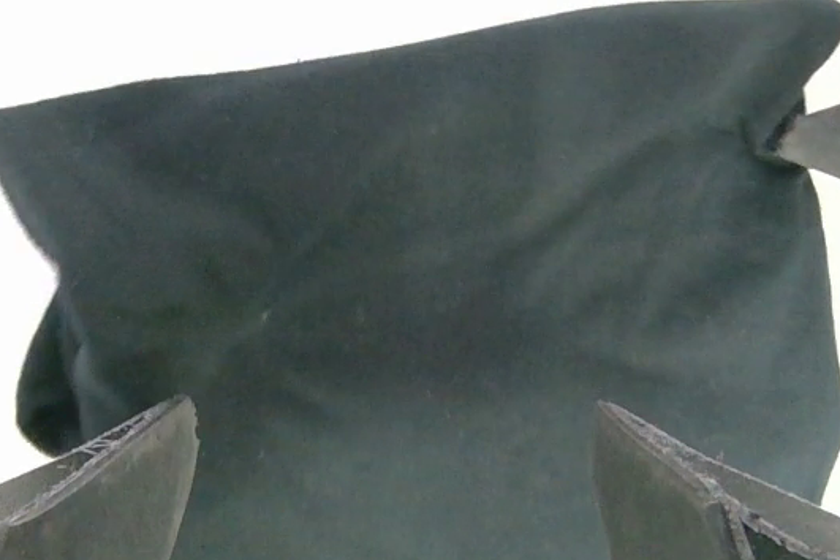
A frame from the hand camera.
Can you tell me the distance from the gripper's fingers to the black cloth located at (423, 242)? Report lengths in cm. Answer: 6.0 centimeters.
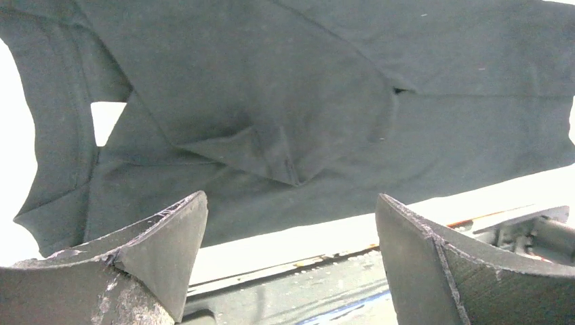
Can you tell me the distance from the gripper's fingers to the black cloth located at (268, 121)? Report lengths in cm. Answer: 11.2 centimeters.
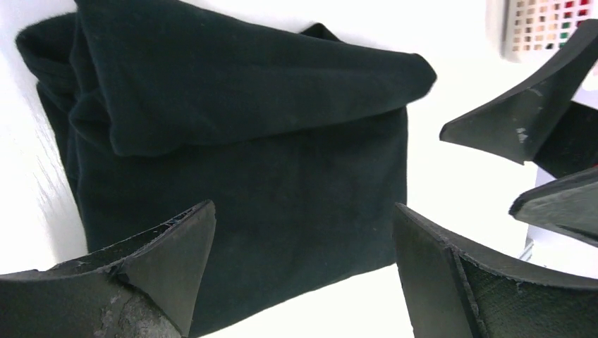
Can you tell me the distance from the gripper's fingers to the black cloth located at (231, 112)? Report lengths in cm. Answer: 7.3 centimeters.
